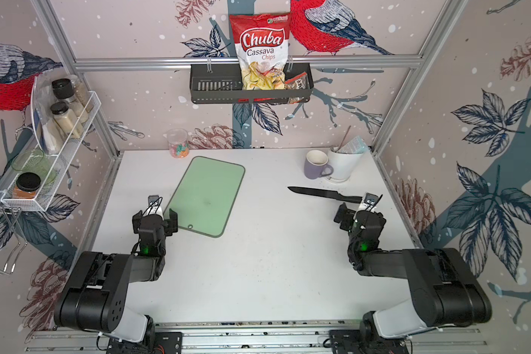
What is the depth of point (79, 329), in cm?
44.0
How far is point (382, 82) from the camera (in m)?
1.042
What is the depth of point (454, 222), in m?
0.842
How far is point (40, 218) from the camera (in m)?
0.818
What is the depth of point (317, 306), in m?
0.820
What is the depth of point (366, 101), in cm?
111.7
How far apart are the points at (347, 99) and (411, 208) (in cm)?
48.7
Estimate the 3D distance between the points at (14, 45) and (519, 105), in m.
1.267
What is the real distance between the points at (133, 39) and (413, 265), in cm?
97.9
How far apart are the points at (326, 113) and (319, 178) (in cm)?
28.7
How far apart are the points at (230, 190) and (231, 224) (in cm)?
15.0
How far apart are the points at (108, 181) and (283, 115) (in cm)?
80.3
